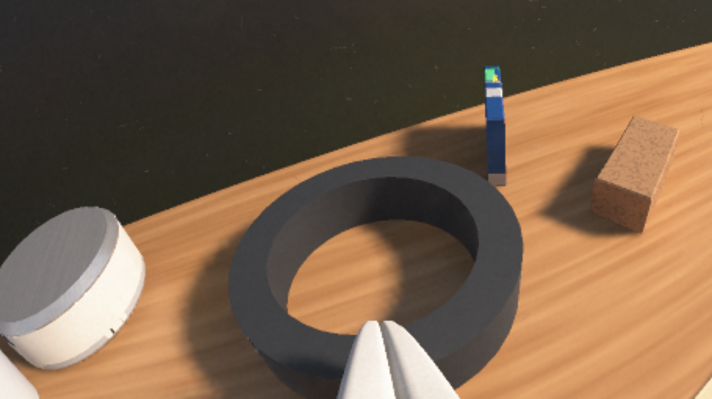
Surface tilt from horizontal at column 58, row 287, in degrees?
Roughly 1°.
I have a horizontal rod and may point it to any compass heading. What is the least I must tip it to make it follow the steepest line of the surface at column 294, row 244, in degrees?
Roughly 90°.
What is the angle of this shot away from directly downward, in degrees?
Roughly 52°.
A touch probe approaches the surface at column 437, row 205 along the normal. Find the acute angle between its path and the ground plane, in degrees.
Roughly 0°.
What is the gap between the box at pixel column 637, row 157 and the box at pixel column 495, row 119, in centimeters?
Roughly 4 centimeters.
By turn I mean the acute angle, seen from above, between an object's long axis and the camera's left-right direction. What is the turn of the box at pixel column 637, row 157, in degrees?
Roughly 45°.
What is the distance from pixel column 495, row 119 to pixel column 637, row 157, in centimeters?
Roughly 7 centimeters.
